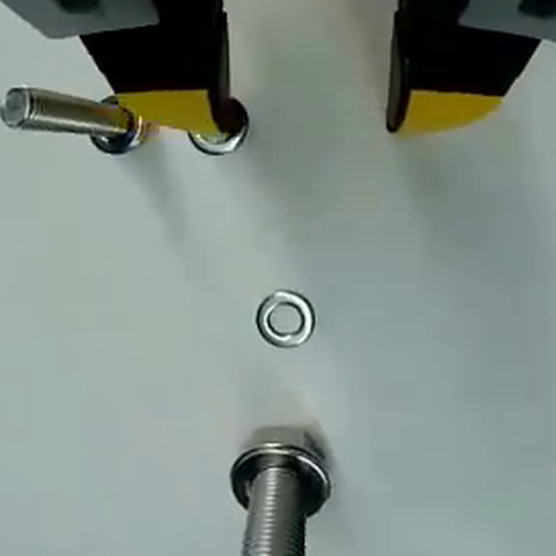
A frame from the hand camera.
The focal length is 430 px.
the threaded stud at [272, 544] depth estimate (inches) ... 4
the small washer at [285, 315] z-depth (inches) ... 6
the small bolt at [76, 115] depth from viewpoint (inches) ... 3
